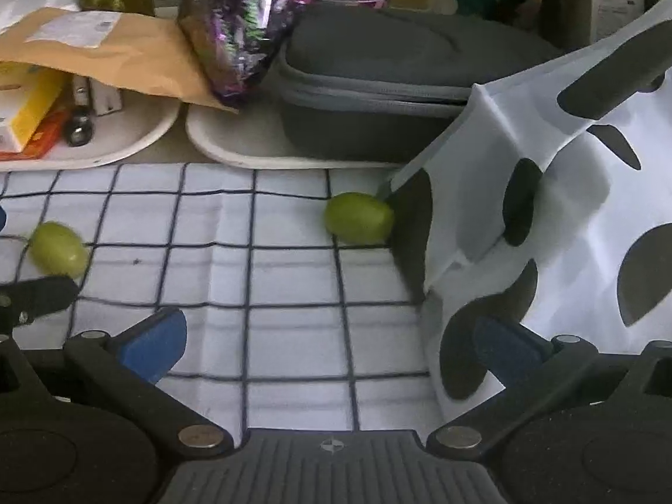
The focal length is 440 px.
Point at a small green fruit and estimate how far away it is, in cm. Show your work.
Pixel: (358, 218)
Opposite edges: (324, 213), (392, 224)
Apparent span = √((392 − 324)² + (224 − 213)²) = 69 px
Physical span ≈ 3.9 cm
Depth = focal length × physical span ÷ apparent span = 440 × 3.9 ÷ 69 = 24.9 cm
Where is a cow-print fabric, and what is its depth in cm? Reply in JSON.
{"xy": [618, 192], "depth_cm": 15.2}
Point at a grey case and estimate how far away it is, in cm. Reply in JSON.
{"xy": [371, 84], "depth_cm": 23.2}
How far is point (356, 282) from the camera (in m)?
0.225
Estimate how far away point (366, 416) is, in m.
0.172
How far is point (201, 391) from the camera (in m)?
0.174
